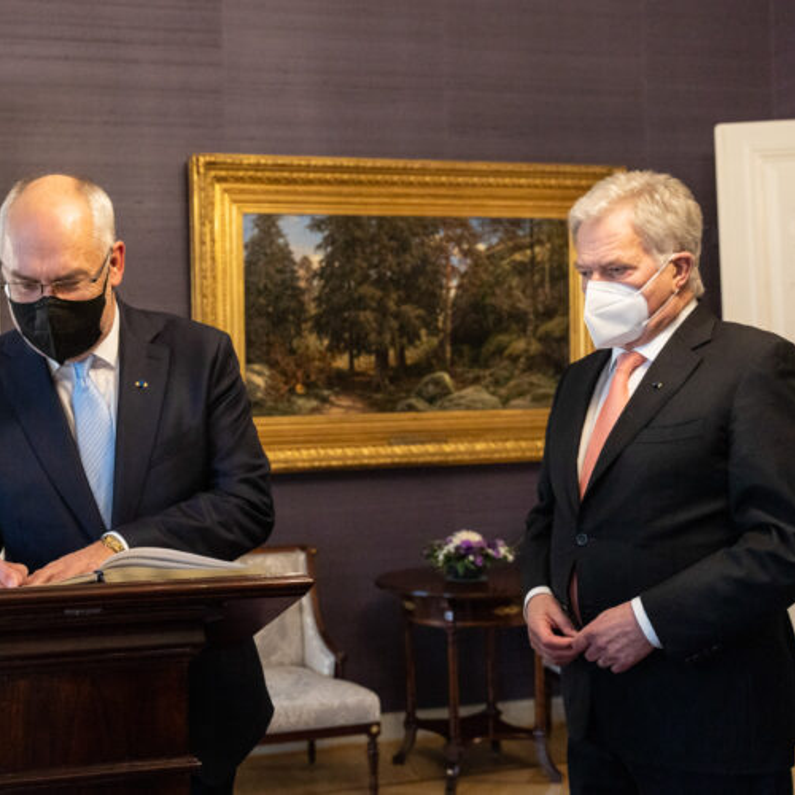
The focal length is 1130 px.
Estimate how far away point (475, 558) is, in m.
4.52
